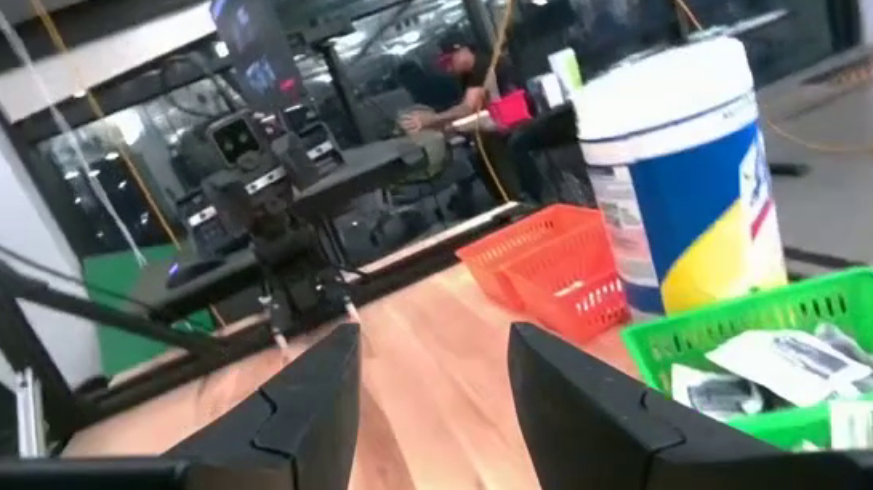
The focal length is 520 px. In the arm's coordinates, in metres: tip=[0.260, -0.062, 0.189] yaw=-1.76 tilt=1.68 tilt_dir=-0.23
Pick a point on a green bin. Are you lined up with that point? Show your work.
Green bin: pixel (848, 298)
Spot straight below the gripper: below the picture
Offset right in the picture: about 0.229 m
Offset up in the picture: about 0.203 m
Picture right, in the arm's axes = (cos(yaw), sin(yaw)) = (cos(-1.76), sin(-1.76)) = (-0.188, -0.982)
Picture up, in the arm's axes = (-sin(yaw), cos(yaw)) = (0.982, -0.188)
Move = offset right * picture right + offset up * picture up = 0.229 * (-0.188, -0.982) + 0.203 * (0.982, -0.188) = (0.156, -0.263) m
Target = tip + move = (0.260, -0.062) + (0.156, -0.263) = (0.416, -0.325) m
Distance to move = sqrt(0.156^2 + (-0.263)^2) = 0.306 m
Lined up (within 0.02 m)? 0.306 >= 0.02, so no
